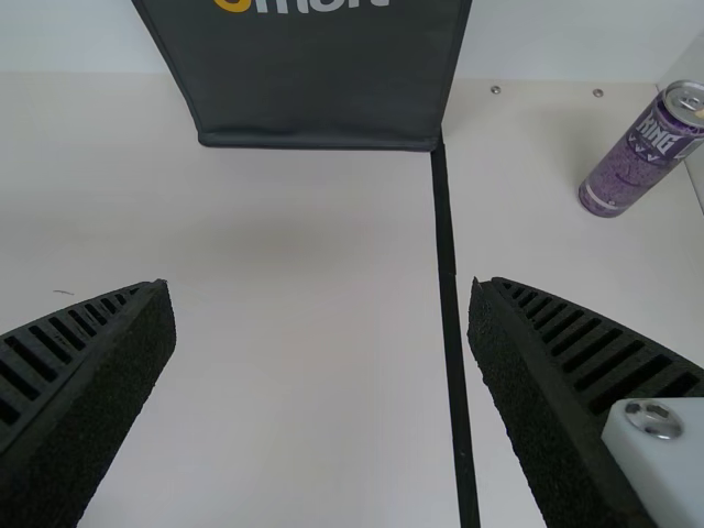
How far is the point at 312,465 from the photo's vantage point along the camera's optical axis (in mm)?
391

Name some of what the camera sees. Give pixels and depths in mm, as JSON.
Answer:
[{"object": "black strip", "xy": [451, 308], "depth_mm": 455}, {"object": "purple can", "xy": [639, 160], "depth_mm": 416}]

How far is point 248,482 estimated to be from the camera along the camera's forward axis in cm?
38.5

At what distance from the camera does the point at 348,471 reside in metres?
0.389

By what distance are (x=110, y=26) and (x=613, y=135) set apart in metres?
0.648

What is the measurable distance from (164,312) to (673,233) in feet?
1.876

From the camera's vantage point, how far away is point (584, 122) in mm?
561

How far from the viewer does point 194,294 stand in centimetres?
45.8

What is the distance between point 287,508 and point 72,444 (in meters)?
0.358

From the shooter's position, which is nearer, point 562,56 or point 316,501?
point 316,501

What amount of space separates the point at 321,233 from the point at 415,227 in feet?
0.350

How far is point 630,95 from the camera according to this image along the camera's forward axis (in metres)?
0.582

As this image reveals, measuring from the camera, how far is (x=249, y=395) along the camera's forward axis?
1.365 feet

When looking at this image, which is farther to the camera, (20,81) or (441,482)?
(20,81)

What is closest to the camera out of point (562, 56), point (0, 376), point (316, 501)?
point (0, 376)

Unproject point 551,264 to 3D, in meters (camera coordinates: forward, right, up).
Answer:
(0.477, 0.220, -0.001)

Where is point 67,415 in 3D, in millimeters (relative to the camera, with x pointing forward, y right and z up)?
(69, -46, -25)

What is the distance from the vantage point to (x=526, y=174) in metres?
0.526
